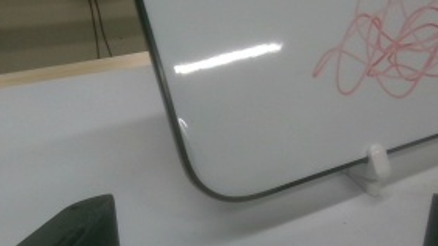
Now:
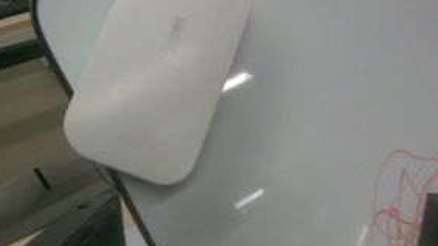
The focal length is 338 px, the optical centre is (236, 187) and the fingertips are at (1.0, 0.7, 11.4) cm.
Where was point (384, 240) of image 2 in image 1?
[361, 43]
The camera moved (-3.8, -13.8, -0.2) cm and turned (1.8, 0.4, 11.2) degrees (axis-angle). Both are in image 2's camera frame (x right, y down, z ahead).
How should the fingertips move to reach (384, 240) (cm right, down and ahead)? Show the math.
Same point in image 1: (361, 43)
Lens distortion: small
Without the rotation = (361, 43) rotated by (-1.8, -0.4, -11.2) degrees = (328, 35)
Parallax in y = 35 − 240 = -205 px
Pixels from centre = 35 − 187 = -152 px
Depth = (focal length × move down − pixels from centre × move ahead) ÷ parallax = (338 × (-13.8) − (-152) × (-0.2)) ÷ (-205) = (-4664.4 − 30.4) ÷ (-205) = -4694.8 ÷ (-205) = 22.9 cm
Right of the camera = (x − centre x) × depth ÷ focal length = (384 − 236) × 22.9 ÷ 338 = 10.0 cm
Down from the camera = (y − centre y) × depth ÷ focal length = (240 − 187) × 22.9 ÷ 338 = 3.6 cm
From the fingertips = (right, down, depth) − fingertips = (10.0, 3.6, 22.9) − (1.0, 0.7, 11.4) = (9.0, 2.9, 11.5) cm
Between the fingers? no
